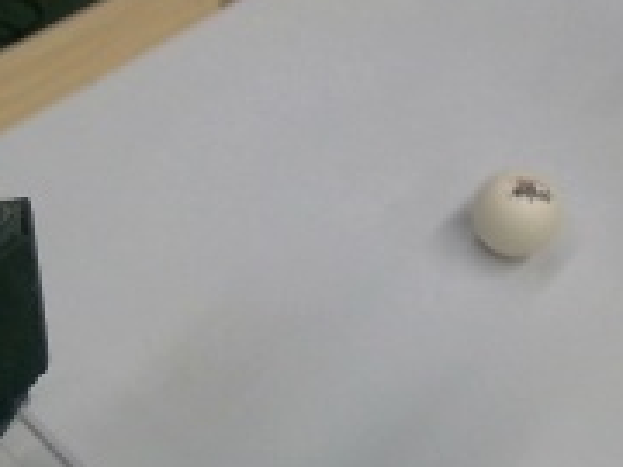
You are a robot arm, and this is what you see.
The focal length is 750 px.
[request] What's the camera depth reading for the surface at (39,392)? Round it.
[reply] Roughly 32 cm.
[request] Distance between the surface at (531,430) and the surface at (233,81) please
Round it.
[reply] Roughly 26 cm.
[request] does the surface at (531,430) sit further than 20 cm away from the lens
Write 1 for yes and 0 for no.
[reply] 1
